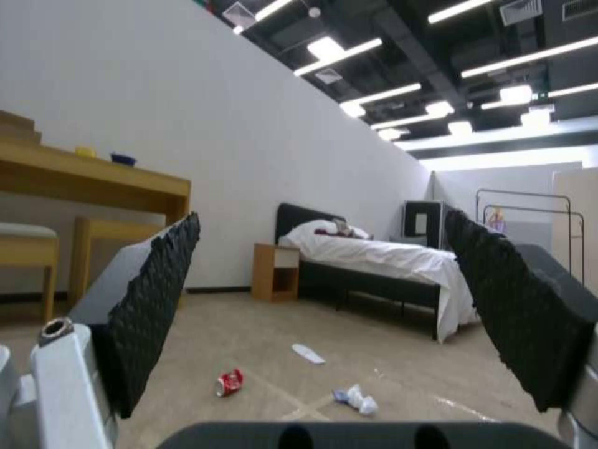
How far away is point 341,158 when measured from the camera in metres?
4.45

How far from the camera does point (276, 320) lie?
234.9cm

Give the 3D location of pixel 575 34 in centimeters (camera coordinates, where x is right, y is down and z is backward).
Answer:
(453.7, -232.0, -502.2)

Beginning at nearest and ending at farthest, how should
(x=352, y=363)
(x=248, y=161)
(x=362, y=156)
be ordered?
1. (x=352, y=363)
2. (x=248, y=161)
3. (x=362, y=156)

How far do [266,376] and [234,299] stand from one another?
159.5cm

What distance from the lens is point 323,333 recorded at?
2160 millimetres

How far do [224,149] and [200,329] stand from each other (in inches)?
62.51

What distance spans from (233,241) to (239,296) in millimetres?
445

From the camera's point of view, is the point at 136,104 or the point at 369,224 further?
the point at 369,224

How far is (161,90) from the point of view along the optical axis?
8.674 ft

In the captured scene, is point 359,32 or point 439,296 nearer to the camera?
point 439,296

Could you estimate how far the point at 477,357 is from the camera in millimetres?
2040

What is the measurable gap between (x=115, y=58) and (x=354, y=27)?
4244mm

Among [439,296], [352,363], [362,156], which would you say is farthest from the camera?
[362,156]

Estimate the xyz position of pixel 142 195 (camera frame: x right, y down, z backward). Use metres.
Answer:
(-1.198, -0.160, -2.322)

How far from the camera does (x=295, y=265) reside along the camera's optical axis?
10.416 feet

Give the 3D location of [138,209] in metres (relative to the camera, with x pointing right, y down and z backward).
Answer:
(-1.309, -0.082, -2.468)

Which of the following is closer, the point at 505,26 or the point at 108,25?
the point at 108,25

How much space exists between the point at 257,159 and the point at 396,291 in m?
1.80

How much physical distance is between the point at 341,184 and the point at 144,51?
276.7 centimetres

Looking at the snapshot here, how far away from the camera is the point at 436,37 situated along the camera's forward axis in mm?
5702

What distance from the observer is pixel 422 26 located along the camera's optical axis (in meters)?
5.32

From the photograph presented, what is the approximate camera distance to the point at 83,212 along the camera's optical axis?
2.23 metres
